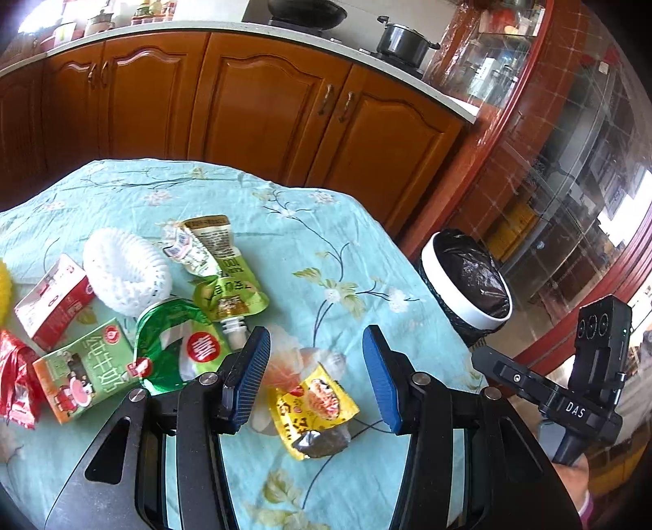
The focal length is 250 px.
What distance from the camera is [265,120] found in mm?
700

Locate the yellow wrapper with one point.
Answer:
[316, 407]

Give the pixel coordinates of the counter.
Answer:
[312,44]

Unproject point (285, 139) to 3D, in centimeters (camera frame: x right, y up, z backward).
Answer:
(-12.9, 41.7, -75.5)

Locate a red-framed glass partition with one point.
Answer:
[571, 171]

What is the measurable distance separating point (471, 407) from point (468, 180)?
34.92 inches

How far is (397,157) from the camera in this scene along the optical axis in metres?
0.821

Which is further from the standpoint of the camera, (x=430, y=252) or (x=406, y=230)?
(x=406, y=230)

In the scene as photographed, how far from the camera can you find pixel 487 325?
1.043 feet

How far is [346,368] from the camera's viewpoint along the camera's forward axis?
21.8 centimetres

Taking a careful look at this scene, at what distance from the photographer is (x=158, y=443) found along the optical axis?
4.8cm

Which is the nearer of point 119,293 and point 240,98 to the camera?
point 119,293

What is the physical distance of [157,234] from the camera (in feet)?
0.787

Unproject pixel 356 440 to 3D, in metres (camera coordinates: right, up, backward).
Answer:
(0.027, -0.144, -0.169)

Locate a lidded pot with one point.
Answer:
(402,38)

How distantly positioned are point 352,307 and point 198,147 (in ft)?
2.646

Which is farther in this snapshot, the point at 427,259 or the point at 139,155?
the point at 139,155

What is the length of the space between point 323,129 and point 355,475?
851 millimetres

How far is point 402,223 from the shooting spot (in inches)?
40.51

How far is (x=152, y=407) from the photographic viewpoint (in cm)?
5.5

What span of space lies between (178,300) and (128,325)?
0.225 feet

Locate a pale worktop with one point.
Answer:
[228, 29]

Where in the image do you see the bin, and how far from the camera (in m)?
[468, 277], 0.464 m
